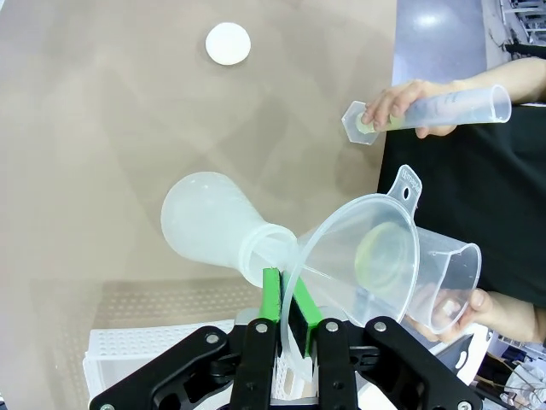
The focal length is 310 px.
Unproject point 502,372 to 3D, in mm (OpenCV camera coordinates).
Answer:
(2690, 1921, 2568)

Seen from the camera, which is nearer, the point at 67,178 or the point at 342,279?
the point at 342,279

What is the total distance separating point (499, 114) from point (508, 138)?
0.145 meters

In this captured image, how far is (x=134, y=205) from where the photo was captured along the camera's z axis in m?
0.320

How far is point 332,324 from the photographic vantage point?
0.103 metres

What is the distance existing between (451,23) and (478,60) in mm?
554

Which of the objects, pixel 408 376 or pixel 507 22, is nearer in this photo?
pixel 408 376

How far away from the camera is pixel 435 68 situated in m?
1.907

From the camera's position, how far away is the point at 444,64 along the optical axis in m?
1.967

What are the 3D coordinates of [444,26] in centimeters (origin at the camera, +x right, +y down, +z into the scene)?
(138.3, -149.5, 194.2)

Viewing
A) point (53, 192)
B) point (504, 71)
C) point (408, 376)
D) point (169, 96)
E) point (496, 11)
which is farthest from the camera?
point (496, 11)

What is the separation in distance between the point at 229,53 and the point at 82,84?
0.577ft

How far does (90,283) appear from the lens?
0.303 meters

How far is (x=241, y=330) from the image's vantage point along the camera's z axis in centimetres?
10.7

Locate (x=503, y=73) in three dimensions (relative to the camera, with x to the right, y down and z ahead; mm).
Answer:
(366, -219, 361)

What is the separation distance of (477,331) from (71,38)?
155.9 cm

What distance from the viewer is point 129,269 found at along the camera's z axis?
32.7cm

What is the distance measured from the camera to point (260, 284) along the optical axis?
214 millimetres

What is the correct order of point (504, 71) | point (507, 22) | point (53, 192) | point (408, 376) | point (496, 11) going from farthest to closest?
1. point (507, 22)
2. point (496, 11)
3. point (504, 71)
4. point (53, 192)
5. point (408, 376)

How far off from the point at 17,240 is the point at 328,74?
1.515ft

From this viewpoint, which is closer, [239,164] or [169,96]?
[169,96]

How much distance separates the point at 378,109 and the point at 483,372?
13.593ft

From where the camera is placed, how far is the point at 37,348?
270 millimetres
